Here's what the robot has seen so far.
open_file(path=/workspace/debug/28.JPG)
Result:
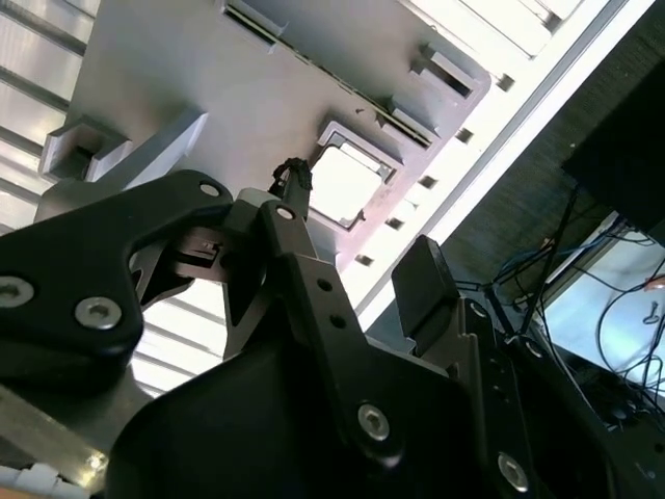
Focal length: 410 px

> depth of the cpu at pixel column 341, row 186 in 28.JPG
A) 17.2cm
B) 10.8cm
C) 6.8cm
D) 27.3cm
D
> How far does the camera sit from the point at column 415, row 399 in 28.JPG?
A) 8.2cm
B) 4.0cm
A
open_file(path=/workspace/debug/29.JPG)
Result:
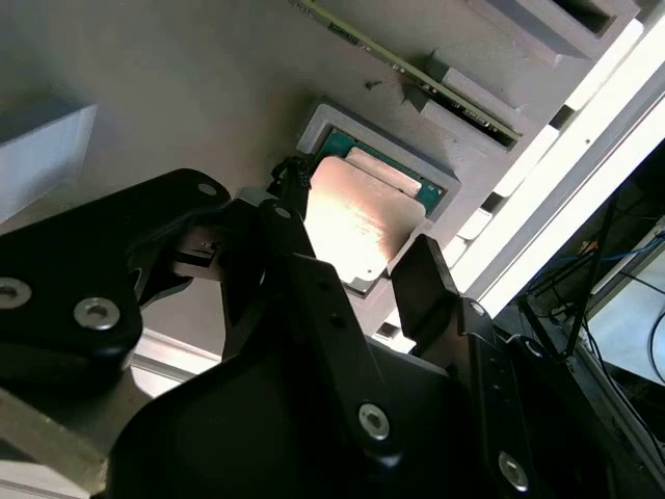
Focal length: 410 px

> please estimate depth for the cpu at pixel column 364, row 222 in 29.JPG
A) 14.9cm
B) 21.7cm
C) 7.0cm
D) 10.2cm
A
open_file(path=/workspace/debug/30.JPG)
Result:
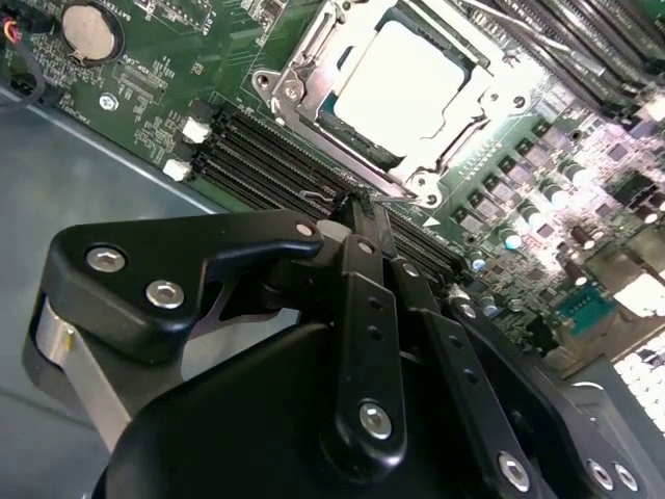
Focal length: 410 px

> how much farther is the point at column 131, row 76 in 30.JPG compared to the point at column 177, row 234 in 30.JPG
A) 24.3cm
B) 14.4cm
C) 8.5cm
C
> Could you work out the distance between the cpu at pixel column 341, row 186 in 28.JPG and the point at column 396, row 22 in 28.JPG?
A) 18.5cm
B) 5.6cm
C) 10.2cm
C
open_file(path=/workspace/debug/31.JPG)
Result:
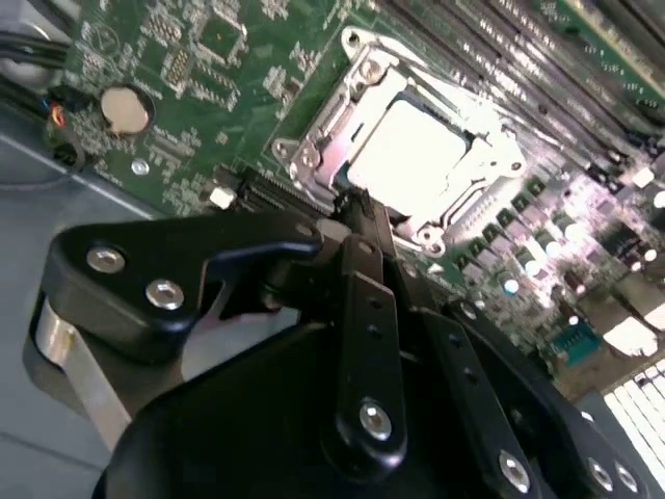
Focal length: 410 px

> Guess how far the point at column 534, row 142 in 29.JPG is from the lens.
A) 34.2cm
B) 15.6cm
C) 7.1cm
B
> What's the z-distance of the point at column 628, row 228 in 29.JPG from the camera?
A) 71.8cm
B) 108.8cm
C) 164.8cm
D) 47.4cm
B
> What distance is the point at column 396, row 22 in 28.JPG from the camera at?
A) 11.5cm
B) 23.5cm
B
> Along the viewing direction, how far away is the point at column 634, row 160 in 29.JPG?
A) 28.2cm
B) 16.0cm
B
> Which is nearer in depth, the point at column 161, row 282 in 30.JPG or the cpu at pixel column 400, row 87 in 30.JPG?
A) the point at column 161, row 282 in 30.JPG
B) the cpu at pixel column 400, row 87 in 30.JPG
A
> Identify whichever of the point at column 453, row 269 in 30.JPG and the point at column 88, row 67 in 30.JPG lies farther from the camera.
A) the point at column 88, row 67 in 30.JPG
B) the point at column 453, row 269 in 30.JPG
B
